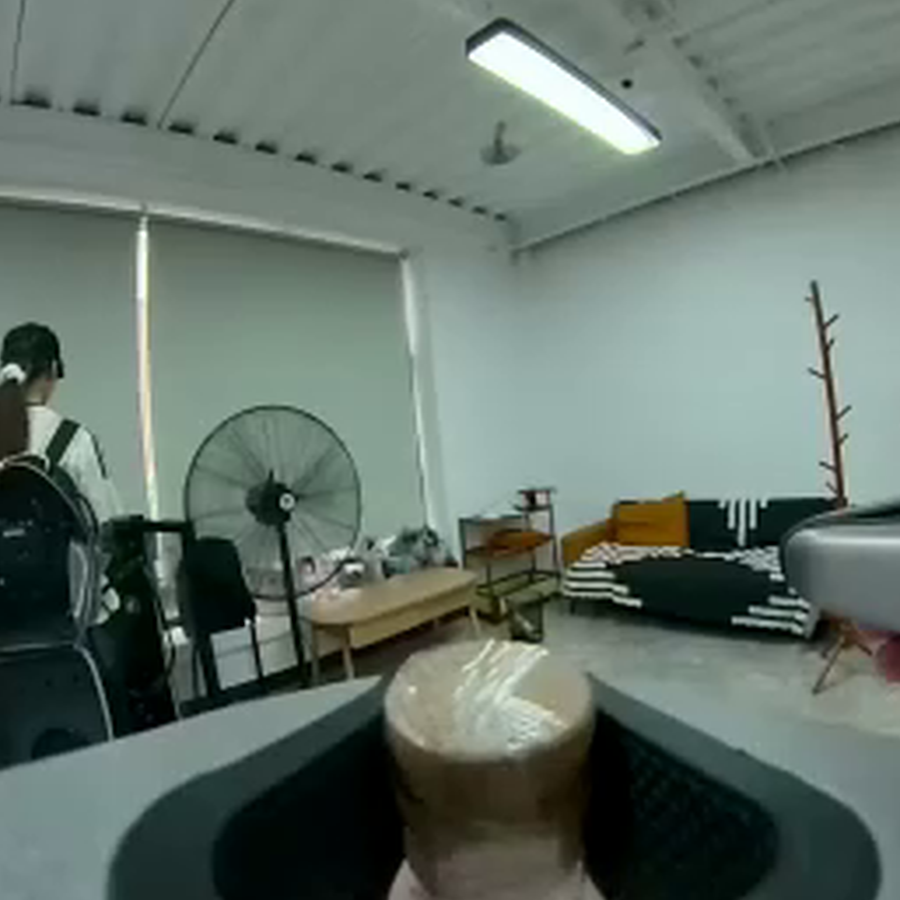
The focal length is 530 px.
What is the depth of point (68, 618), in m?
1.04
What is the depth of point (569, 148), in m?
2.94
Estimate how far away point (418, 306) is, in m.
3.53
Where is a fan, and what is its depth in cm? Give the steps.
Location: (274, 474)
Opposite edges: (240, 559), (355, 473)
Span in the image = sqrt((355 - 240)**2 + (559 - 473)**2) = 144 px
Actual span ~ 59.6 cm
Distance = focal length * actual span / span in the image = 530 * 59.6 / 144 = 219.4 cm
